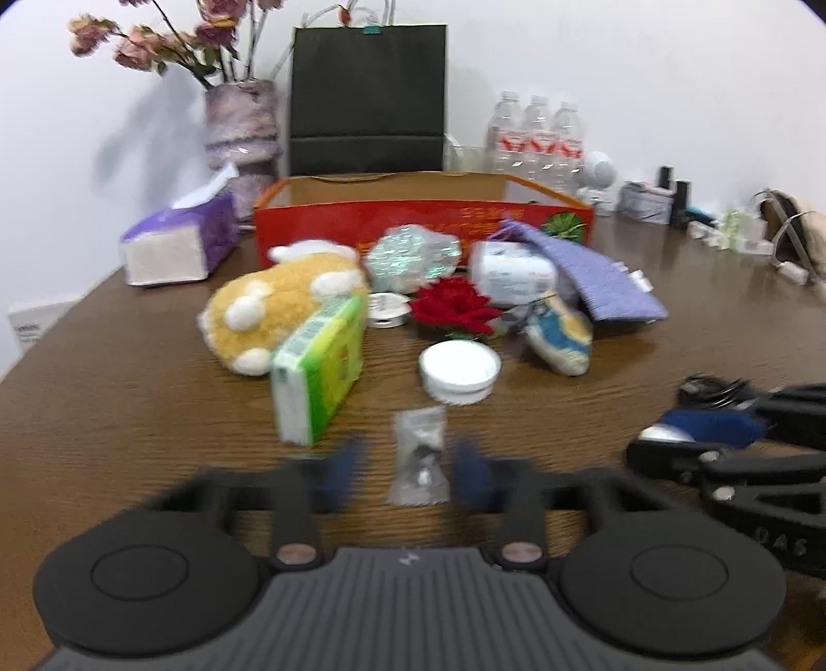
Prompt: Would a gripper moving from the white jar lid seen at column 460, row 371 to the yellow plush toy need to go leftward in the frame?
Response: yes

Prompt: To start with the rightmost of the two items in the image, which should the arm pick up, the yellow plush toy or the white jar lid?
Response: the white jar lid

